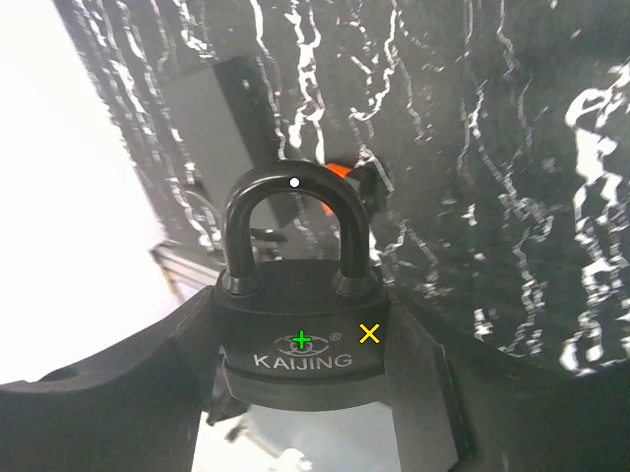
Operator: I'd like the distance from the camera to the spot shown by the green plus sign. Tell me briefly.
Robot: 13.2 cm.
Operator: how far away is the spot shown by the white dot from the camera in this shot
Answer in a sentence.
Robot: The spot shown by the white dot sits about 11.8 cm away.
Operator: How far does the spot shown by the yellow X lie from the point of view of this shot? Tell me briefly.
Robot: 13.2 cm from the camera.
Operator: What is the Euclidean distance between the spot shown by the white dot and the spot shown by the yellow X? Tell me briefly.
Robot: About 5.2 cm, straight-line.
